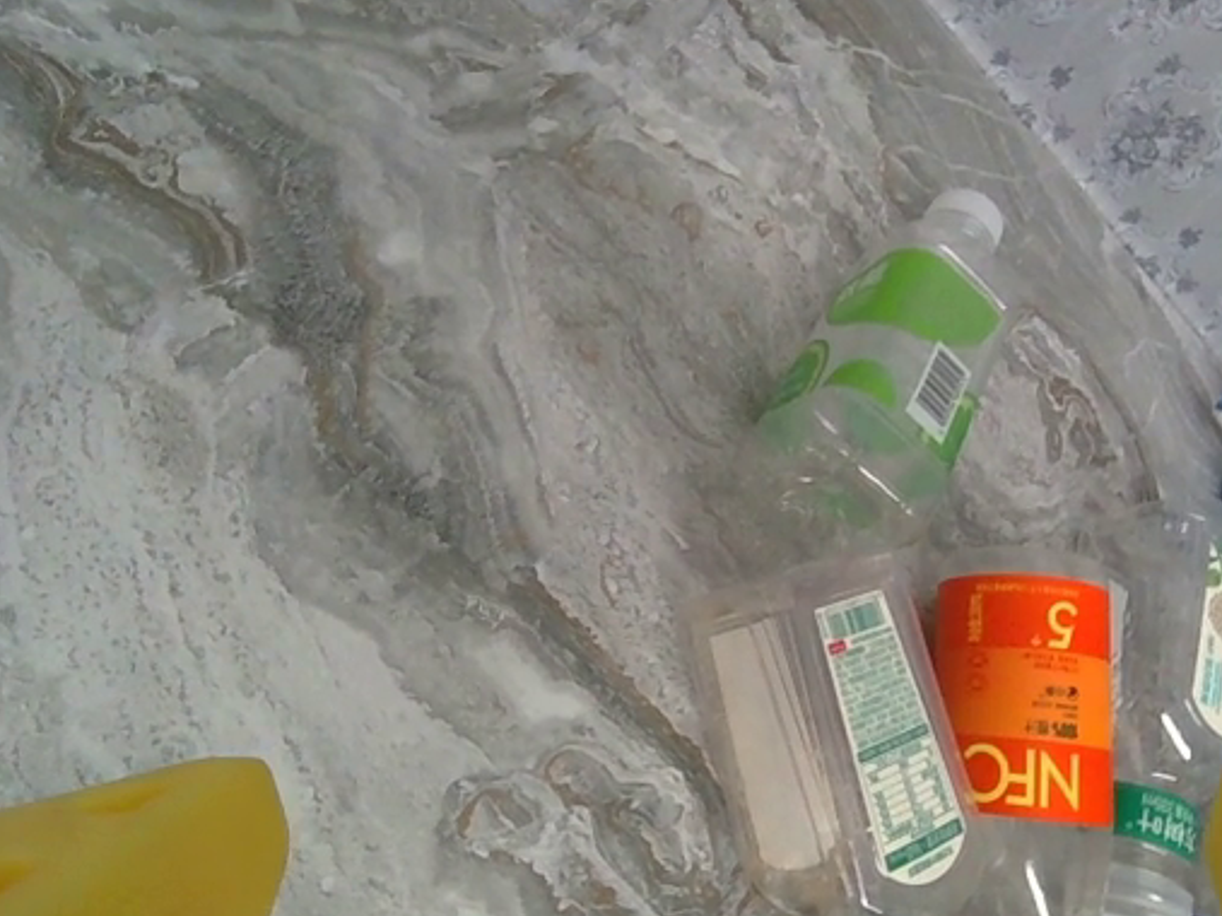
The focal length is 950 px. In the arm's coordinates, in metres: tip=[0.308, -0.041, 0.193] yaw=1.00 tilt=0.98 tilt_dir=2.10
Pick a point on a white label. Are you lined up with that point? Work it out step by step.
White label: pixel (902, 774)
Going straight down, the gripper lands at: (338, 831)
Offset right in the image ≈ 0.129 m
Offset up in the image ≈ 0.015 m
Image right, in the arm's axes = (cos(yaw), sin(yaw)) = (cos(1.00), sin(1.00)) = (0.540, 0.841)
Image up, in the arm's axes = (-sin(yaw), cos(yaw)) = (-0.841, 0.540)
Move = offset right × image right + offset up × image up = 0.129 × (0.540, 0.841) + 0.015 × (-0.841, 0.540) = (0.057, 0.117) m
Target = tip + move = (0.308, -0.041) + (0.057, 0.117) = (0.365, 0.076) m
Distance to move = √(0.057² + 0.117²) = 0.130 m
Lined up (within 0.02 m)? 0.130 ≥ 0.02, so no
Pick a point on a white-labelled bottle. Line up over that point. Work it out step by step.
White-labelled bottle: pixel (866, 847)
Going straight down, the gripper lands at: (338, 831)
Offset right in the image ≈ 0.119 m
Offset up in the image ≈ -0.003 m
Image right, in the arm's axes = (cos(yaw), sin(yaw)) = (cos(1.00), sin(1.00)) = (0.540, 0.841)
Image up, in the arm's axes = (-sin(yaw), cos(yaw)) = (-0.841, 0.540)
Move = offset right × image right + offset up × image up = 0.119 × (0.540, 0.841) + (-0.003) × (-0.841, 0.540) = (0.067, 0.098) m
Target = tip + move = (0.308, -0.041) + (0.067, 0.098) = (0.375, 0.057) m
Distance to move = √(0.067² + 0.098²) = 0.119 m
Lined up before moving (within 0.02 m)? 0.119 ≥ 0.02, so no
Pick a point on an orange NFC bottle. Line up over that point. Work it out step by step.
Orange NFC bottle: pixel (1025, 630)
Going straight down, the gripper lands at: (338, 831)
Offset right in the image ≈ 0.188 m
Offset up in the image ≈ 0.061 m
Image right, in the arm's axes = (cos(yaw), sin(yaw)) = (cos(1.00), sin(1.00)) = (0.540, 0.841)
Image up, in the arm's axes = (-sin(yaw), cos(yaw)) = (-0.841, 0.540)
Move = offset right × image right + offset up × image up = 0.188 × (0.540, 0.841) + 0.061 × (-0.841, 0.540) = (0.050, 0.191) m
Target = tip + move = (0.308, -0.041) + (0.050, 0.191) = (0.358, 0.150) m
Distance to move = √(0.050² + 0.191²) = 0.197 m
Lined up before moving (within 0.02 m)? 0.197 ≥ 0.02, so no
